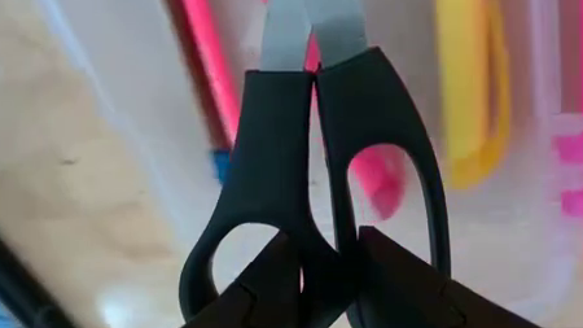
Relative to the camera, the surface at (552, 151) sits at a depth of 4.7 inches.
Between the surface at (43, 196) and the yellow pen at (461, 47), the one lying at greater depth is the surface at (43, 196).
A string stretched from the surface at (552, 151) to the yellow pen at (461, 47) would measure 1.6 inches.
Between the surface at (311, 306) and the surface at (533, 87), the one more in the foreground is the surface at (311, 306).
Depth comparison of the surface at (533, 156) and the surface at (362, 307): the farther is the surface at (533, 156).
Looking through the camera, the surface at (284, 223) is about 3.5 inches away.
